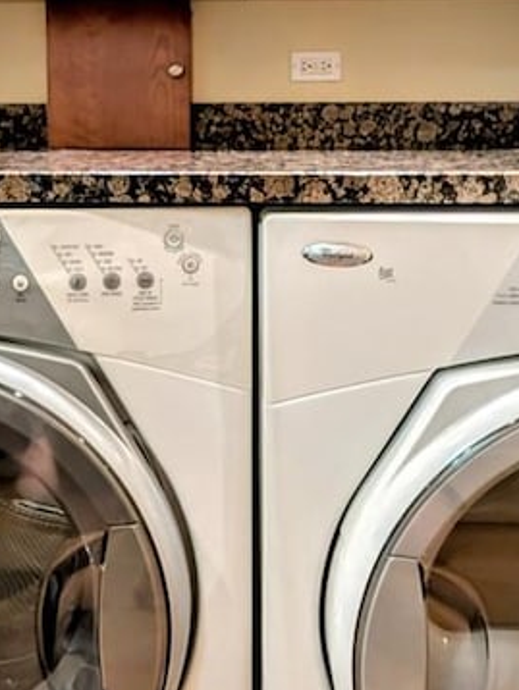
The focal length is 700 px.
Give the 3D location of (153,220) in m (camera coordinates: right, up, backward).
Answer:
(-0.12, 0.14, -0.74)

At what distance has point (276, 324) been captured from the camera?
30.3 inches

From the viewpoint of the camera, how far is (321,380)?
2.58ft

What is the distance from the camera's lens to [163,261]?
749mm

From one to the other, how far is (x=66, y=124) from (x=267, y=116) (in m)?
0.44

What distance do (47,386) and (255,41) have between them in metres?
0.99

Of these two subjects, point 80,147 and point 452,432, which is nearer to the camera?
point 452,432

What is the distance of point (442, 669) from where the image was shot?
87 cm

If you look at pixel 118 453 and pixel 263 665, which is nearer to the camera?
pixel 118 453

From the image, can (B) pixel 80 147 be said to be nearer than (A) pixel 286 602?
No

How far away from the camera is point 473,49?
1.44 meters

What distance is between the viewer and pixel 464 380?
769mm

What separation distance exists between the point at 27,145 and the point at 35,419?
93 cm

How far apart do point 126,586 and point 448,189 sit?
0.54 metres

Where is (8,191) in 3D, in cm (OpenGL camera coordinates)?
(-27, 17, -73)

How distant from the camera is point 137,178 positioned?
28.6 inches

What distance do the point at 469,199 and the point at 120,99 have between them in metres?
0.91

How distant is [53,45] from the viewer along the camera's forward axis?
134 cm

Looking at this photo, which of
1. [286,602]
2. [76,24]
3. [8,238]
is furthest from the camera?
[76,24]

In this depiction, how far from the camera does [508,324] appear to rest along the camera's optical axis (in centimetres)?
76

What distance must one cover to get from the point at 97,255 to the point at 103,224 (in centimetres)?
3

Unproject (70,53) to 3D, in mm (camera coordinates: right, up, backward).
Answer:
(-398, 613, -1347)

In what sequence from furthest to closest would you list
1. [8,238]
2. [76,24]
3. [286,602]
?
1. [76,24]
2. [286,602]
3. [8,238]
